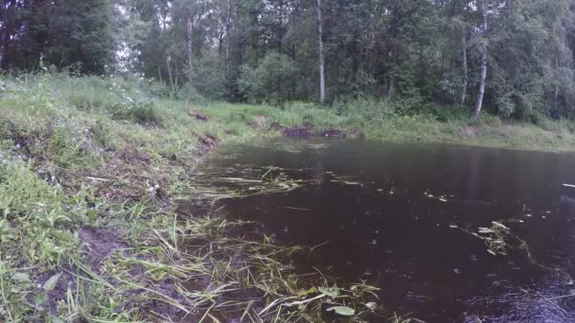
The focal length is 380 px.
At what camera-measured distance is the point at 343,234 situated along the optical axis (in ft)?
14.0

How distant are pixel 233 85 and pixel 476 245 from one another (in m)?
24.7

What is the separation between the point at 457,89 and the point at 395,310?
68.7 ft

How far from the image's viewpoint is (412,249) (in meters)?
3.92

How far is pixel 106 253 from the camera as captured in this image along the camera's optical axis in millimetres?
3039

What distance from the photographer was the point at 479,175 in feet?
28.8

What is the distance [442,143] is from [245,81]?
13410 mm

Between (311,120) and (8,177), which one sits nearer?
(8,177)

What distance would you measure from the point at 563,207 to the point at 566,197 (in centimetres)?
96

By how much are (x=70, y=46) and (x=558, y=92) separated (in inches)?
1041

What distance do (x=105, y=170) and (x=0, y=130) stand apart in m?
1.16

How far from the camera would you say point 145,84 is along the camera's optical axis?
16234mm

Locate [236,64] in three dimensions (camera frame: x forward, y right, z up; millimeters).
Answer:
(29500, -3961, 7590)

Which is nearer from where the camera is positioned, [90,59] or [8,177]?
[8,177]

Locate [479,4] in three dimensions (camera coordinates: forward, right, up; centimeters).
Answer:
(1991, 1017, 832)

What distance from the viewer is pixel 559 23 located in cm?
2119

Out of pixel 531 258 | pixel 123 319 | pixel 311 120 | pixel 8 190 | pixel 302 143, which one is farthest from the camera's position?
pixel 311 120

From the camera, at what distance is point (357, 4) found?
2147cm

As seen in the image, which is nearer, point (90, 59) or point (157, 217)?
point (157, 217)

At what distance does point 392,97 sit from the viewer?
2231 centimetres

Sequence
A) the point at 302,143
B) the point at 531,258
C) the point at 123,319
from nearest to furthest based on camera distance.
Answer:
the point at 123,319, the point at 531,258, the point at 302,143

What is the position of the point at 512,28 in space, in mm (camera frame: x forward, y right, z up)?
(19484, 11615, 6871)

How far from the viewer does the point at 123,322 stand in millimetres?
2273
